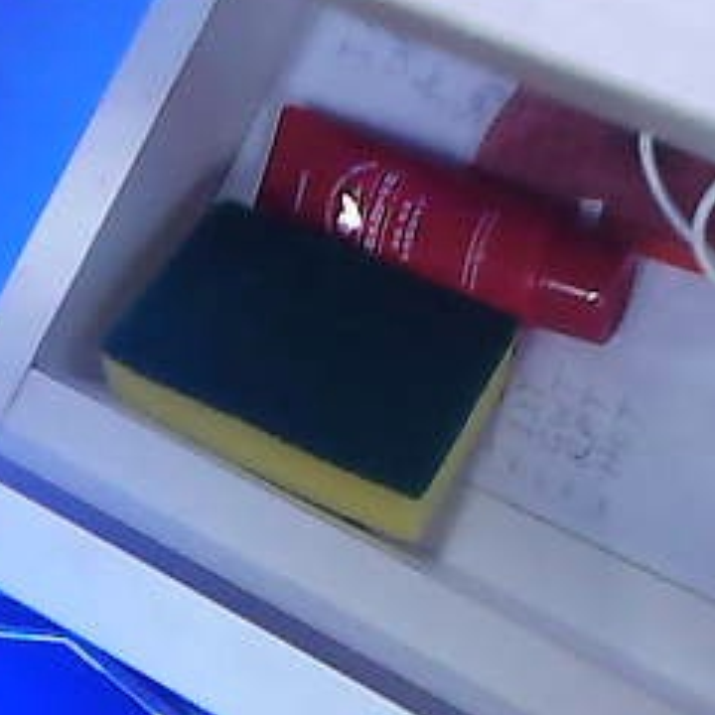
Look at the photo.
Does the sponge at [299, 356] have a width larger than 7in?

No.

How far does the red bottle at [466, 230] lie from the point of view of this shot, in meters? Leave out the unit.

0.401

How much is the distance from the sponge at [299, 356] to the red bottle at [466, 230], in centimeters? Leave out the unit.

6.3

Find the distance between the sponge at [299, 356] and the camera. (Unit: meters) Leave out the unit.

0.384

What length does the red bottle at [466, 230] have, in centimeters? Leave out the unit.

12.2

